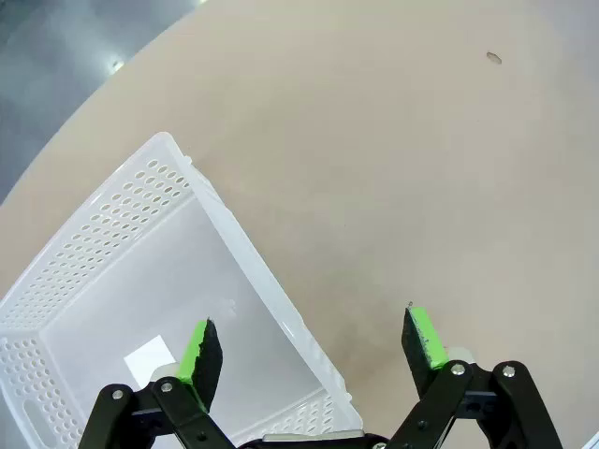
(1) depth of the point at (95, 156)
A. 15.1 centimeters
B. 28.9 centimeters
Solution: B
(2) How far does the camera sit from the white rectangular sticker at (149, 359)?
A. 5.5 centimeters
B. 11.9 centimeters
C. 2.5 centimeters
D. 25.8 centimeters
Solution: D
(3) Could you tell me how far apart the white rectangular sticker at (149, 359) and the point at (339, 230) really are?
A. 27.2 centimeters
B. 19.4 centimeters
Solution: B
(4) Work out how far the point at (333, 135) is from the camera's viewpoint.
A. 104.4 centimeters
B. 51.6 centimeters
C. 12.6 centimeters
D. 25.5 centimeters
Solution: D
